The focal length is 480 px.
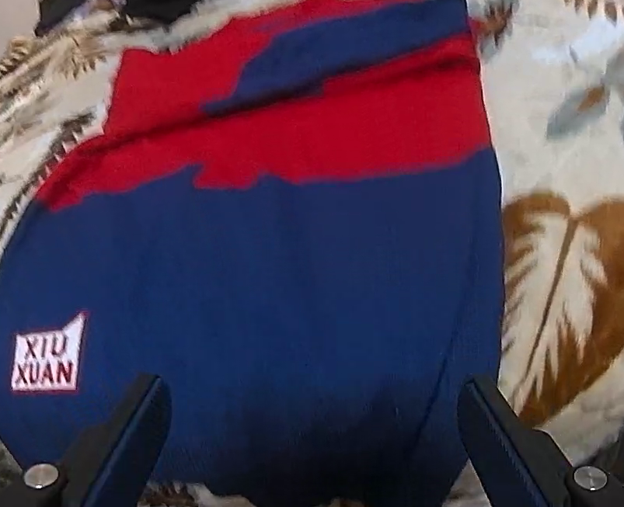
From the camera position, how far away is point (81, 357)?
28.1 centimetres

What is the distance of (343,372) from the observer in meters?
0.221

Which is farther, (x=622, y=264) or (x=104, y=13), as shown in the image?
(x=104, y=13)

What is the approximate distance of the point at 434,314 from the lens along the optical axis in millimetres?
220

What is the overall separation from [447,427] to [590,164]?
0.171m

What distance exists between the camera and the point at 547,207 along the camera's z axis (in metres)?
0.237

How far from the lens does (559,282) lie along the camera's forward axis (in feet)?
0.696

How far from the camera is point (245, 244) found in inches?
10.94

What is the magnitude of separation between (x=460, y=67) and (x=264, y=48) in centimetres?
19.0

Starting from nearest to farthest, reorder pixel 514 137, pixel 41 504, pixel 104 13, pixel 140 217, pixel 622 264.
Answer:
pixel 41 504, pixel 622 264, pixel 514 137, pixel 140 217, pixel 104 13

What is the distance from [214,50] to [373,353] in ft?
1.305

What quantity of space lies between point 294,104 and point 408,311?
0.218m

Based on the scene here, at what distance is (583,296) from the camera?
204 millimetres

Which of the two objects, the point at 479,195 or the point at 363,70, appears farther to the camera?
the point at 363,70

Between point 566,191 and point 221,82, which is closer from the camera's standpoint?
point 566,191

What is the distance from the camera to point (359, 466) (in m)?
0.212

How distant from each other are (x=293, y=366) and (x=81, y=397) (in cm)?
14.7

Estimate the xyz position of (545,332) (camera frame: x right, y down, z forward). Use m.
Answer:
(0.111, 0.038, 0.205)

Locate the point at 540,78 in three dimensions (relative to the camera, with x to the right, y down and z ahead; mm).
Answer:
(171, -131, 312)

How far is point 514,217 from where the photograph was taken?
240 mm

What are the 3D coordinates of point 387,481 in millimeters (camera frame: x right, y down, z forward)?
(36, 109, 208)

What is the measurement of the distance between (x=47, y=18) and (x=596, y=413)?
126.7 centimetres

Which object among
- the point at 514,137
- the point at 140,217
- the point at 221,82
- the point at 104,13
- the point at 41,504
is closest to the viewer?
the point at 41,504
